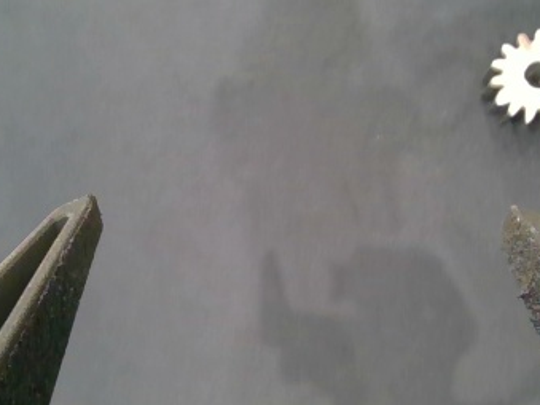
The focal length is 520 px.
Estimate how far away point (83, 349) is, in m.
0.383
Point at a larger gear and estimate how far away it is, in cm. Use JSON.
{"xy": [539, 77], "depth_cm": 29.0}
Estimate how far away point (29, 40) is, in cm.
39.3
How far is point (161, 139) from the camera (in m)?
0.368
